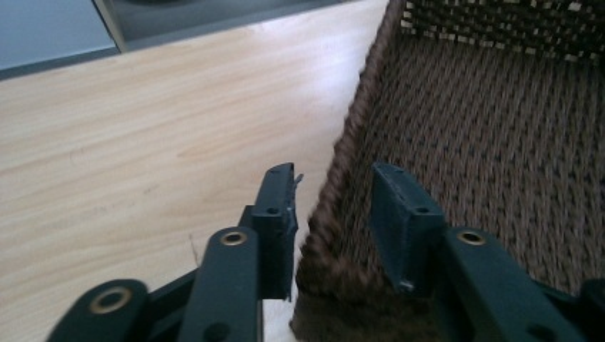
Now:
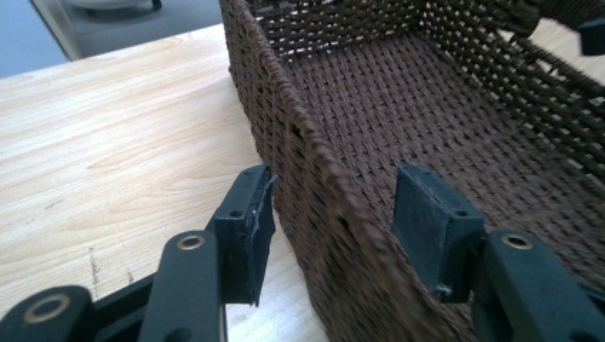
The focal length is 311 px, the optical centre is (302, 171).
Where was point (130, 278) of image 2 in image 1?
hidden
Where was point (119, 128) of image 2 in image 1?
[203, 118]
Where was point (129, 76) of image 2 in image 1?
[206, 65]
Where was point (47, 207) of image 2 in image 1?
[145, 192]
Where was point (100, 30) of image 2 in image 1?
[141, 12]
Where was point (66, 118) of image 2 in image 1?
[152, 105]
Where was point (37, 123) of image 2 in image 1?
[126, 108]
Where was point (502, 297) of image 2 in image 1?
on the gripper
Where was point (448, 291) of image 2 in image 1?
on the gripper
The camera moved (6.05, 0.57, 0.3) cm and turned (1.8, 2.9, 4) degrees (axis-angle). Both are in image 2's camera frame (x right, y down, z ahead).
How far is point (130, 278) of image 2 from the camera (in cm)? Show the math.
Match in image 1: hidden, so can't triangulate
Depth ≈ 20.7 cm
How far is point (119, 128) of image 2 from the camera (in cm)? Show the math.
Match in image 1: (203, 118)
Lens distortion: small
Corrected for the turn = (203, 118) rotated by (-1.8, -2.9, -4) degrees = (183, 135)
Disparity in x = 183 − 119 = 64 px
Pixels from centre = 183 − 302 = -119 px
Depth = (focal length × move right − pixels from centre × move ahead) / disparity = (311 × 6.05 − (-119) × 0.3) / 64 = (1881.55 − (-35.7)) / 64 = 1917.25 / 64 = 30.0 cm
